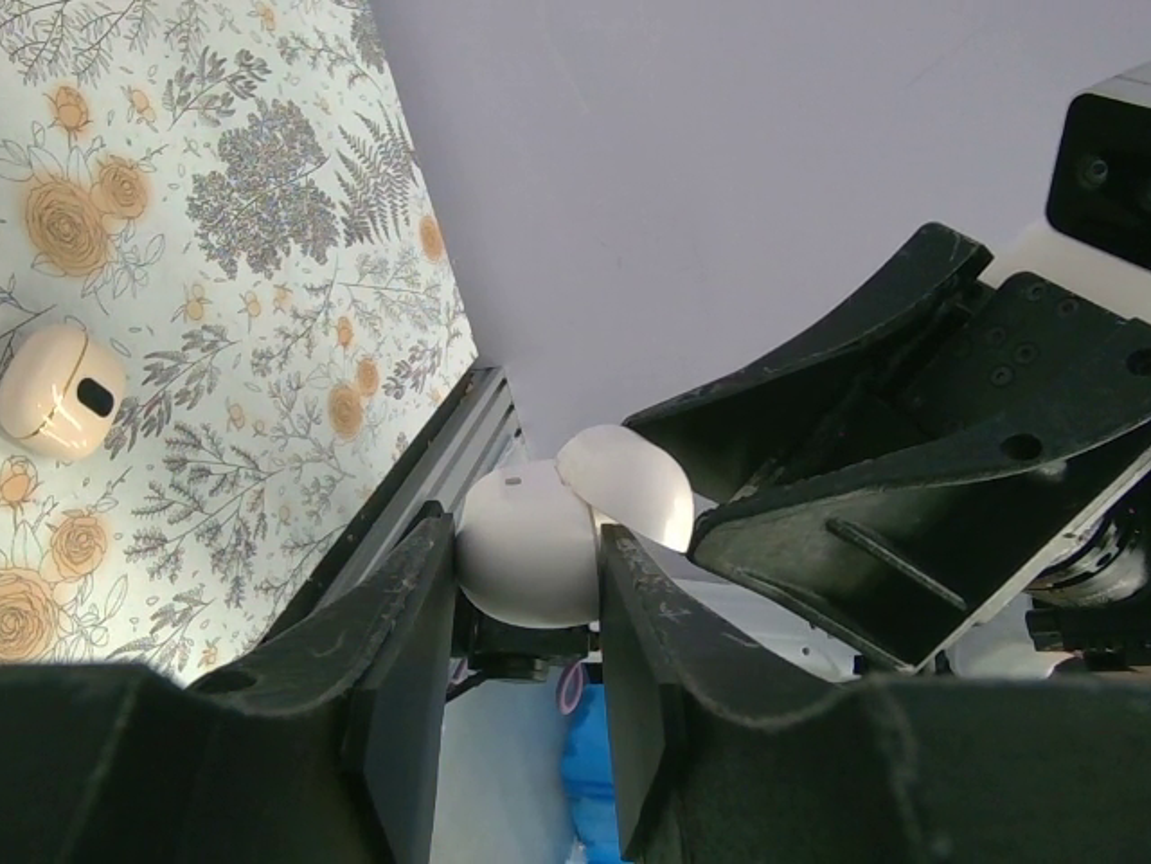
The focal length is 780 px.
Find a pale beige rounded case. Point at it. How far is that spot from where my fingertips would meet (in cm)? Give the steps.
Where the fingertips would meet: pixel (524, 538), depth ≈ 14.9 cm
Pale beige rounded case: pixel (63, 377), depth ≈ 31.0 cm
Ahead = object depth − fingertip depth = 31.0 − 14.9 = 16.1 cm
Right of the fingertips ≈ -18.9 cm
Down from the fingertips ≈ -4.4 cm
Distance = √(ahead² + right² + down²) = √(16.1² + (-18.9)² + (-4.4)²) = 25.2 cm
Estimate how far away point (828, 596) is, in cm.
19.3
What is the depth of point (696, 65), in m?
0.61
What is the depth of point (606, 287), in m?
0.73
